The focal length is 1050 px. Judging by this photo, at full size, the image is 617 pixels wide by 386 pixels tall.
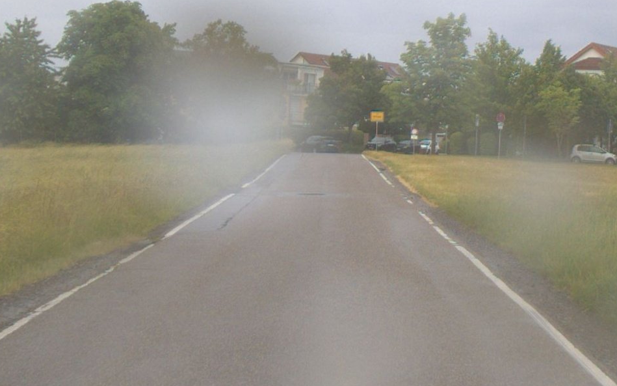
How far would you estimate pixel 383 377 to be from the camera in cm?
684

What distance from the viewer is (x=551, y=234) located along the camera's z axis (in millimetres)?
14642

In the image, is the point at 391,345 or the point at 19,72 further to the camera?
the point at 19,72

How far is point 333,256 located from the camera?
1360 centimetres

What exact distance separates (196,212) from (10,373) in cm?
1456

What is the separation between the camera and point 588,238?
44.0ft

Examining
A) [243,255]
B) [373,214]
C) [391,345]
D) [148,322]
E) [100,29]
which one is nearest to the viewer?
[391,345]

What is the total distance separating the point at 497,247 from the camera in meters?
15.2

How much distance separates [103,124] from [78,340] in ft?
226

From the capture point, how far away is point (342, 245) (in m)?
15.2

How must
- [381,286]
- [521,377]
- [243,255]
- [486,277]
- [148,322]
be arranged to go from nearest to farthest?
1. [521,377]
2. [148,322]
3. [381,286]
4. [486,277]
5. [243,255]

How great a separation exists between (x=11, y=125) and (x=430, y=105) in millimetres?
29285

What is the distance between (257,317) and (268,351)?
1.38 meters

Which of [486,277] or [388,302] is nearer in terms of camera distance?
[388,302]

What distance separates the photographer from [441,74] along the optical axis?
72.3 metres

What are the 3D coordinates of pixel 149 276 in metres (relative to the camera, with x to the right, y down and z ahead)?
(-1.75, 0.87, 11.72)

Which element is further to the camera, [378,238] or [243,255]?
[378,238]

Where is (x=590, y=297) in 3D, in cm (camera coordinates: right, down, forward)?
(276, 98, 1020)

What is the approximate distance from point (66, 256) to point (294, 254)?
287cm

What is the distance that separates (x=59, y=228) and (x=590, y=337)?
282 inches

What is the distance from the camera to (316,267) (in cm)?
1239

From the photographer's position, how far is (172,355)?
745cm

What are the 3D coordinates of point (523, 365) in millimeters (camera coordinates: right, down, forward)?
(1507, 1153, 7373)
